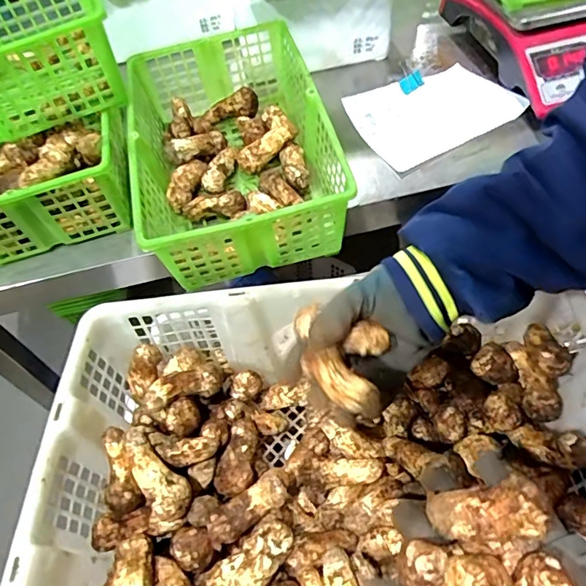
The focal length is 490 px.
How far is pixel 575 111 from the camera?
1.174 feet

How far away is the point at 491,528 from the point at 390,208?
39.8 centimetres

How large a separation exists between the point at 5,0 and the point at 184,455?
0.58 m

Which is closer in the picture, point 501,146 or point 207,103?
point 501,146

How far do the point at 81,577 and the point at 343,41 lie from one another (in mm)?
729

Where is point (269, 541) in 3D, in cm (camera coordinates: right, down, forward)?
(-2.0, 20.6, 40.3)

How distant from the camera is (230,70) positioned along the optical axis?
66.4 centimetres

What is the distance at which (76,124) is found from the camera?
0.58m

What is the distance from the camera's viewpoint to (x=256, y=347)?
525mm

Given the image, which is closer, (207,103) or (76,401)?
(76,401)

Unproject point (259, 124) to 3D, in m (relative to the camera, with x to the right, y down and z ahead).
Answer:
(-0.043, -0.214, 0.617)

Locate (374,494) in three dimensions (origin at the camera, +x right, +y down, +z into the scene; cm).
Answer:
(8.0, 19.8, 48.0)

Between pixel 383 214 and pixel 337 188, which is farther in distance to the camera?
pixel 383 214

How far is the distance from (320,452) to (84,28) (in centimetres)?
48.6

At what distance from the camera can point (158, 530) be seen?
0.43 metres

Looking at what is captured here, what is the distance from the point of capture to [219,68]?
2.218 ft

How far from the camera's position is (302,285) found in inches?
18.74

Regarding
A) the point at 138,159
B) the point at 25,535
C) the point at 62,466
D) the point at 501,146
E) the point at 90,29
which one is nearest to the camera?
the point at 25,535

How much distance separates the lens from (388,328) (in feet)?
1.32

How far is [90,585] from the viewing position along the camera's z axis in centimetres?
41.0

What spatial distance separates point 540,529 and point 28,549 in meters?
0.35

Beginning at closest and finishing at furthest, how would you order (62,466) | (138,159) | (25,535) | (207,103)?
(25,535)
(62,466)
(138,159)
(207,103)

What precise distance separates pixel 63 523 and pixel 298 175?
41.8cm
